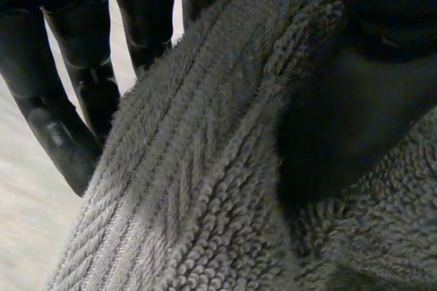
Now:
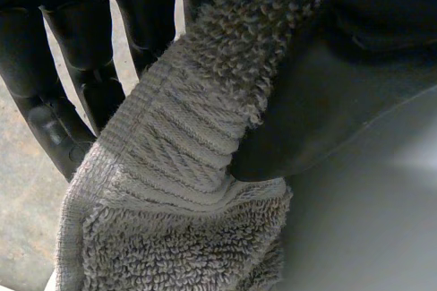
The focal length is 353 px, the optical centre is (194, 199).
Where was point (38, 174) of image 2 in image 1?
out of view
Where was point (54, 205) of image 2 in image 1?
out of view
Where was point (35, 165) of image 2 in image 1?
out of view
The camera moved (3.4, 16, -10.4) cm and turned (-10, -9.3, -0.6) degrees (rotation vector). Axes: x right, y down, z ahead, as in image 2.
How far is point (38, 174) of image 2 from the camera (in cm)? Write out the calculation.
In image 1: out of view, so can't triangulate
Estimated depth ≈ 65.5 cm
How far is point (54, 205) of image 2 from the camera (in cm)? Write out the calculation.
In image 1: out of view, so can't triangulate
Estimated depth ≈ 67.3 cm
